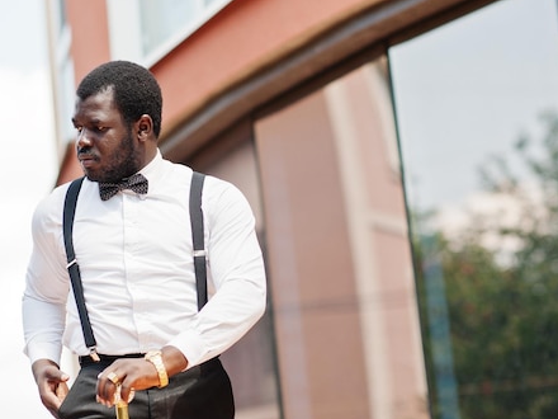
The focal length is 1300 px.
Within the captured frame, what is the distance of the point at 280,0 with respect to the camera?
26.7ft

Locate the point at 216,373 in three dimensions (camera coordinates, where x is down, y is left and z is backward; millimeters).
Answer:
(434, 166, -3439)

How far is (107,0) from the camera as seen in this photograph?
9.98 m

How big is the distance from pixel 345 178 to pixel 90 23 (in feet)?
7.78

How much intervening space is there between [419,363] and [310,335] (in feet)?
4.29

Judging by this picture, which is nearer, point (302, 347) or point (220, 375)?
point (220, 375)

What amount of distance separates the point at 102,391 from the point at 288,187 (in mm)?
6635

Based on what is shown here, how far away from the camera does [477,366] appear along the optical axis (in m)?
9.97

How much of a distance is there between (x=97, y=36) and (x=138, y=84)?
22.1 ft

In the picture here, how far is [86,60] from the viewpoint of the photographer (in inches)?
400

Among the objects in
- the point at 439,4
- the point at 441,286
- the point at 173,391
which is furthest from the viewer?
the point at 441,286

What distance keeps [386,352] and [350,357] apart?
33 centimetres

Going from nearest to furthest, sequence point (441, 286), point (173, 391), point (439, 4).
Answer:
point (173, 391), point (439, 4), point (441, 286)

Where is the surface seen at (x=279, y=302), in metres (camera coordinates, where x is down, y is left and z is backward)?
(0.70, 0.00, -9.72)

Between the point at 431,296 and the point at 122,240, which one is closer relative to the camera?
the point at 122,240

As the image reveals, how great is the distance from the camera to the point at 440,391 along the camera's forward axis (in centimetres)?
883

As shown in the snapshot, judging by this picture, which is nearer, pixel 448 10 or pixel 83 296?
pixel 83 296

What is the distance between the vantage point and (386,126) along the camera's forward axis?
10036 mm

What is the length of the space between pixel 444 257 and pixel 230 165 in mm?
1867

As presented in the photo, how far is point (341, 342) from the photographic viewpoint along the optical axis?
34.4ft

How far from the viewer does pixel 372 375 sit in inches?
419

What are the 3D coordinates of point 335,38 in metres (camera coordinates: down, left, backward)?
(-1.07, -0.35, -8.12)

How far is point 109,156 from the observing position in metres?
3.45
